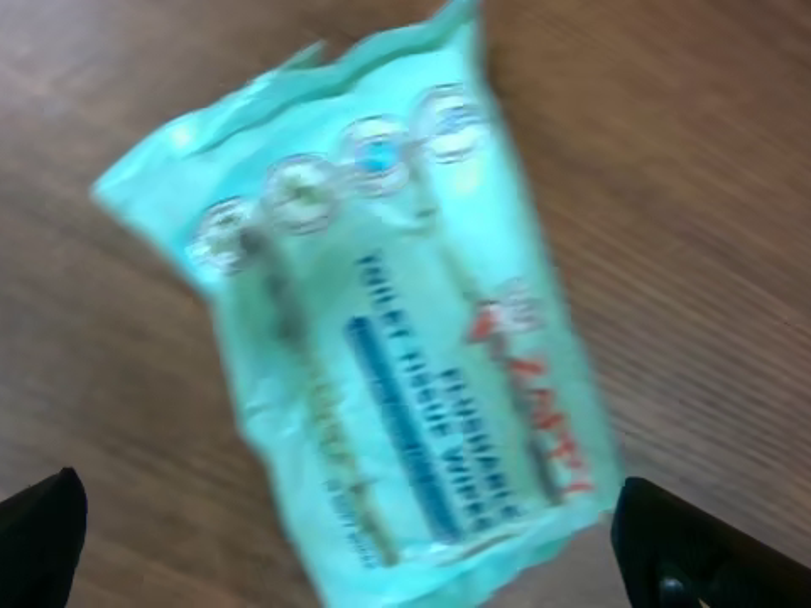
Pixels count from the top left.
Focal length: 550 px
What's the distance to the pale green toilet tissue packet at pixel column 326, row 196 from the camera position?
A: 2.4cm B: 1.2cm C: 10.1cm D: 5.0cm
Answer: C
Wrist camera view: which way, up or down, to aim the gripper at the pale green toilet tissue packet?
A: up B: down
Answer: A
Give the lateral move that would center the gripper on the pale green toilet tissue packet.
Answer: left: 0.4cm
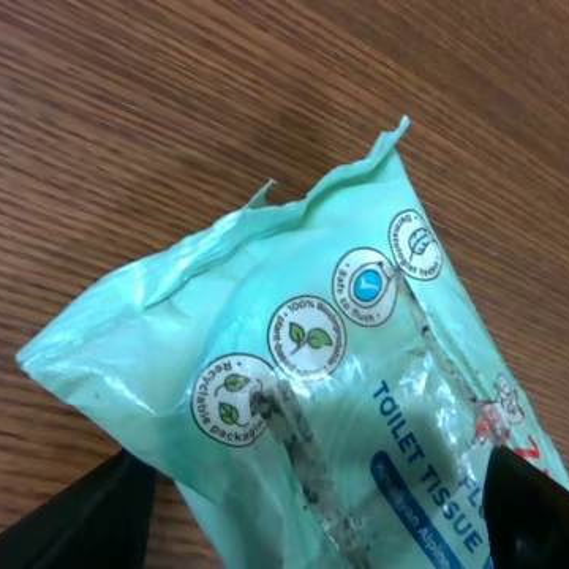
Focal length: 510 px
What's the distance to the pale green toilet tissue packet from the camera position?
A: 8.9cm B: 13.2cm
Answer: A
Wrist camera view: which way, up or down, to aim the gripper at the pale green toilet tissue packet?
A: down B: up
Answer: B
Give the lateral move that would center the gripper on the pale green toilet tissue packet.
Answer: left: 0.7cm
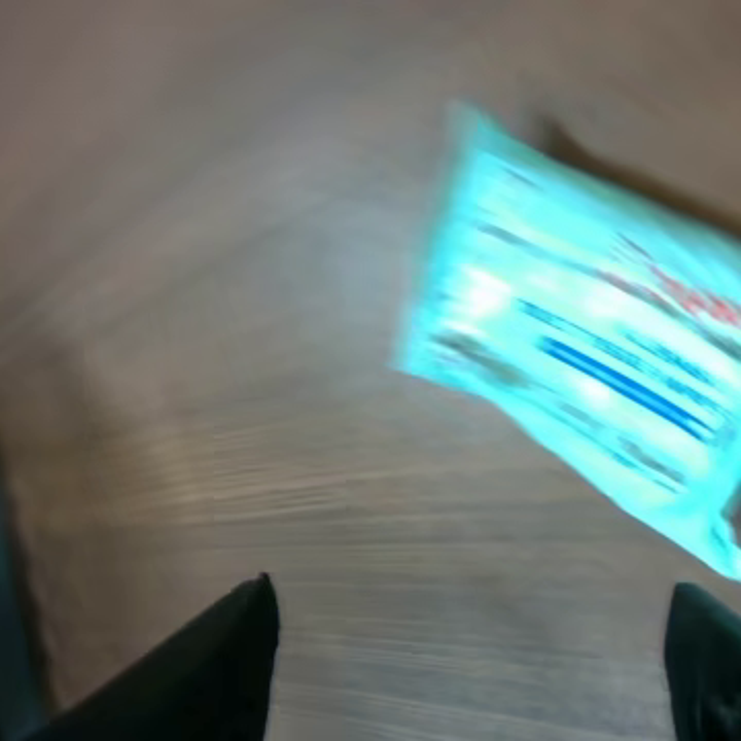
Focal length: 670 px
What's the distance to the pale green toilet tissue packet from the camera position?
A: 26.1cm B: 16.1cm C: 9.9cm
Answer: B
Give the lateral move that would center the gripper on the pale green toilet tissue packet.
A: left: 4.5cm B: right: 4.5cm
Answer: B
